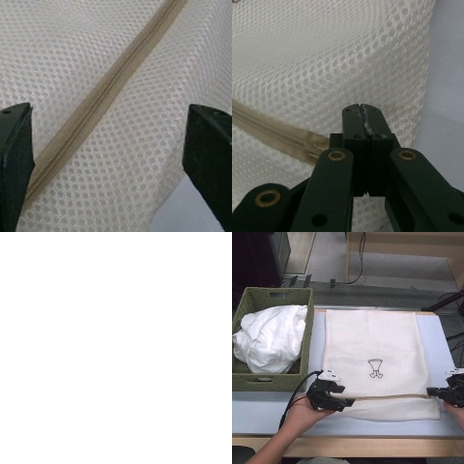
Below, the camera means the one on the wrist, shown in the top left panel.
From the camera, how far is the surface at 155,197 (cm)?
Roughly 14.8 cm.
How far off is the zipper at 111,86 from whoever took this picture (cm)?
Roughly 18.1 cm.
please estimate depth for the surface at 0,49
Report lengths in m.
Roughly 0.167 m.
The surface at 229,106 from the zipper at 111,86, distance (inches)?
Roughly 3.3 in.
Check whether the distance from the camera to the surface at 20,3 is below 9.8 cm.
No.
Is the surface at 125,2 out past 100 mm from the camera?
Yes.
